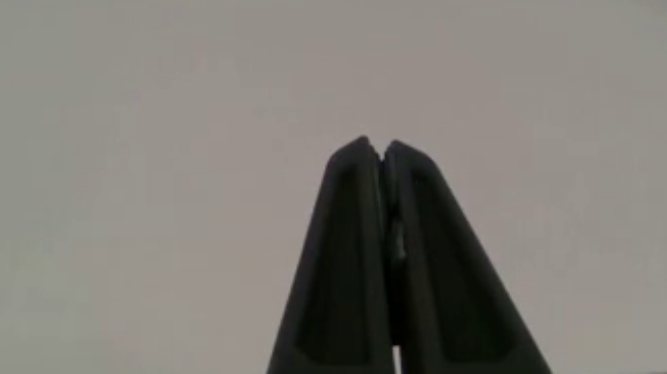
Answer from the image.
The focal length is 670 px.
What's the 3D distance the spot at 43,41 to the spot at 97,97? approximately 11.0 cm
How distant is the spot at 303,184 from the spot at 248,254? approximately 6.8 cm
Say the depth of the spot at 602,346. approximately 35.4 cm
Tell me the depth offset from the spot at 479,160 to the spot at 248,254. approximately -6.4 cm
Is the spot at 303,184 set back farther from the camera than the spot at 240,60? no
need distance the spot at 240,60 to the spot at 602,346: approximately 35.5 cm
